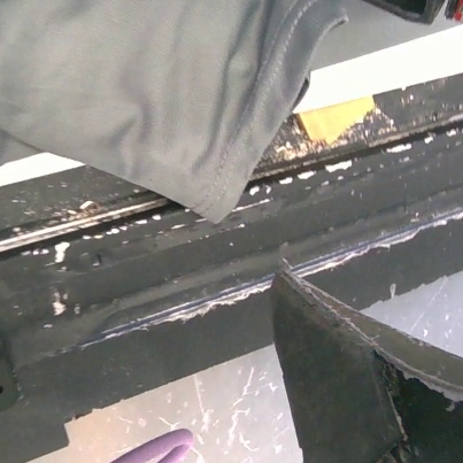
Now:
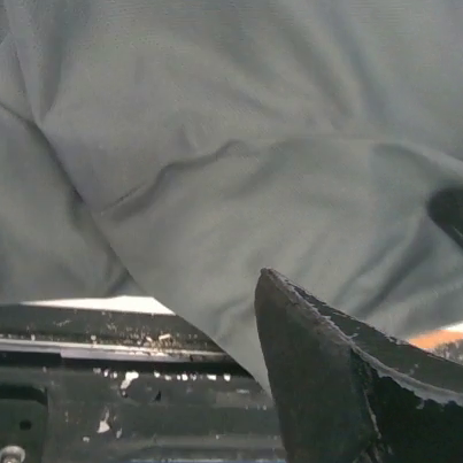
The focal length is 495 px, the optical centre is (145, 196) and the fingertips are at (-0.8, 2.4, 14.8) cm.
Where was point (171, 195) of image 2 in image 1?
[4, 30]
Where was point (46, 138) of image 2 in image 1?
out of view
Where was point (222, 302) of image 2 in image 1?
[112, 131]
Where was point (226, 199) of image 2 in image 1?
[66, 20]
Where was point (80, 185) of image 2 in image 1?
out of view
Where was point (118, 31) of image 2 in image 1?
out of view
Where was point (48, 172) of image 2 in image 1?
out of view
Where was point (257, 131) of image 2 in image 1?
out of view
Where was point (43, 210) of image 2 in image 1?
out of view
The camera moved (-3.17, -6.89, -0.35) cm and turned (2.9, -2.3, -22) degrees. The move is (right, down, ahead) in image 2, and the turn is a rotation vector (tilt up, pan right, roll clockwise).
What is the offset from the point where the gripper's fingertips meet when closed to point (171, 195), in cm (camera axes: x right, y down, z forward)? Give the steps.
Match in image 1: (4, 30)
Lens distortion: small
Corrected for the turn = (4, 30) rotated by (-2.9, 2.3, 22) degrees = (93, 22)
Parallax in y = 22 - 195 = -173 px
Pixels from centre = 22 - 196 = -174 px
Depth = (focal length * move down - pixels from centre * move ahead) / parallax = (495 * (-6.89) - (-174) * (-0.35)) / (-173) = (-3410.55 - 60.9) / (-173) = -3471.45 / (-173) = 20.1 cm
Right of the camera = (x - centre x) * depth / focal length = (171 - 145) * 20.1 / 495 = 1.1 cm
Down from the camera = (y - centre y) * depth / focal length = (195 - 196) * 20.1 / 495 = 0.0 cm
From the fingertips = (right, down, depth) - fingertips = (1.1, 0.0, 20.1) - (-0.8, 2.4, 14.8) = (1.9, -2.4, 5.3) cm
Is that point where the fingertips would close? no
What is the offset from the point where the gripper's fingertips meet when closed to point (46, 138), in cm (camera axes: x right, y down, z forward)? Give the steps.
Match in image 1: out of view, so can't triangulate
Estimated depth ≈ 18.6 cm
Right of the camera = (x - centre x) * depth / focal length = (46 - 145) * 18.6 / 495 = -3.7 cm
Down from the camera = (y - centre y) * depth / focal length = (138 - 196) * 18.6 / 495 = -2.2 cm
From the fingertips = (right, down, depth) - fingertips = (-3.7, -2.2, 18.6) - (-0.8, 2.4, 14.8) = (-2.9, -4.6, 3.8) cm
Is that point where the fingertips would close? no
